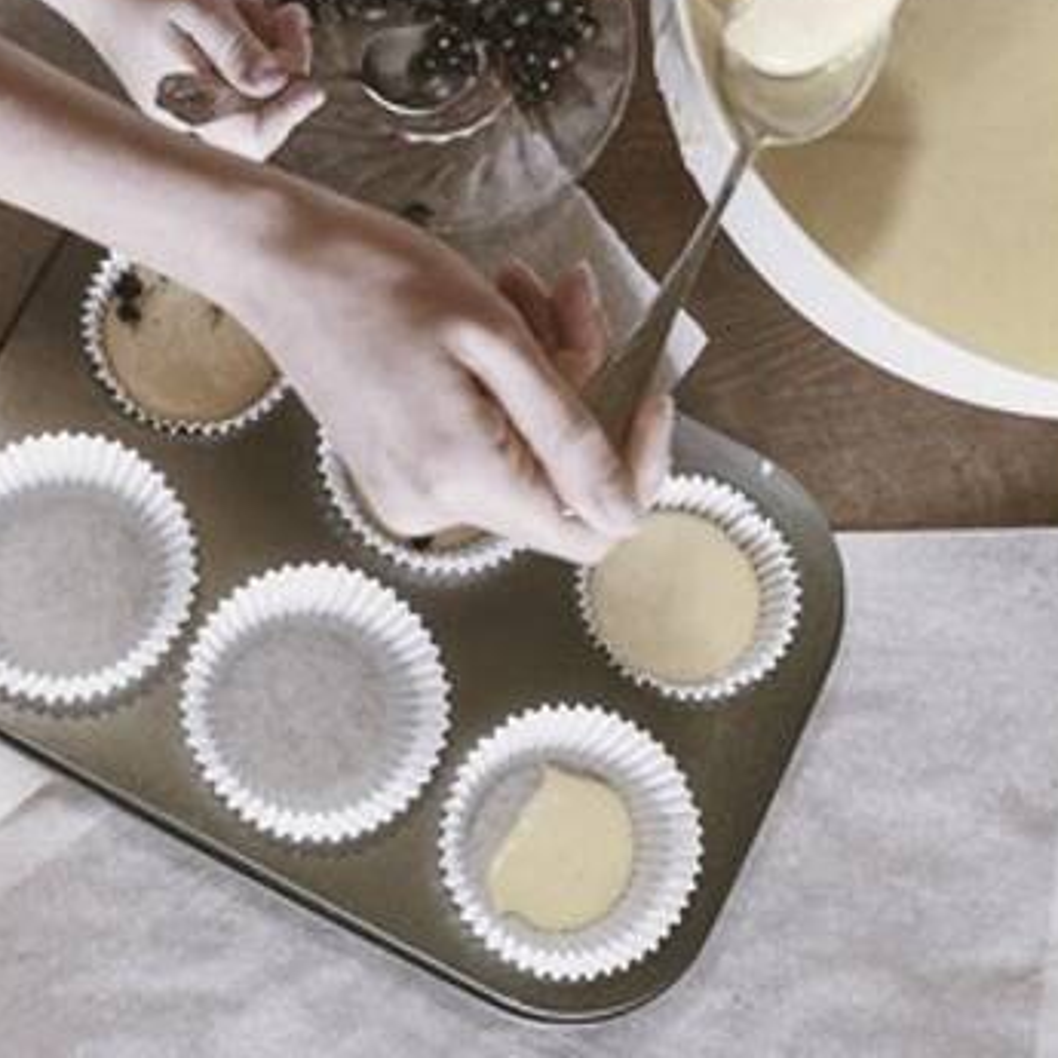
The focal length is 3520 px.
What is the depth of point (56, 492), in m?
1.01
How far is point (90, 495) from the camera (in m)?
1.01
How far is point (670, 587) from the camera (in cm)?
99.0
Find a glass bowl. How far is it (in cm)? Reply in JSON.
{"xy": [424, 69], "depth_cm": 100.2}
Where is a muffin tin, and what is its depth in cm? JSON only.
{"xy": [464, 624], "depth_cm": 98.8}
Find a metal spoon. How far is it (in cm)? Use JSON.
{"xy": [755, 136], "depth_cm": 93.3}
